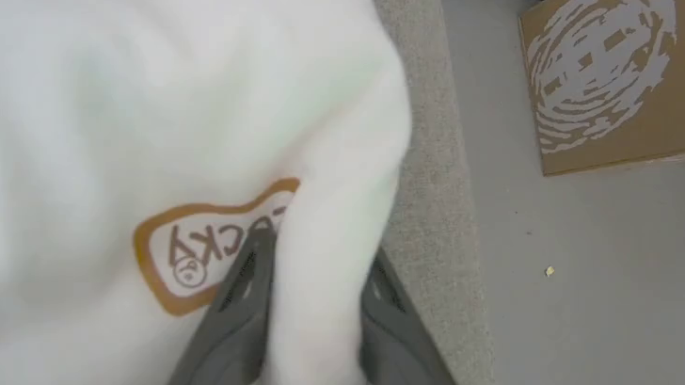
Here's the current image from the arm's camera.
<question>Out of the smooth floor at column 607, row 363 and the spot at pixel column 630, row 40, which one is the farther away?</question>
<answer>smooth floor at column 607, row 363</answer>
<question>The spot at pixel column 633, row 298 is how far from the smooth floor at column 607, row 363? (Unit: mm) No need to be exact. Number only.</question>
<answer>106</answer>
<question>The spot at pixel column 684, row 290 from the spot at pixel column 541, row 57, distance? (Unit: mm) No need to be exact. Number only.</question>
<answer>434</answer>
<question>Tell me the distance from the viewpoint to the spot at pixel column 541, row 77. (Unit: mm) No need to be exact. Number only.</question>
<answer>647</answer>
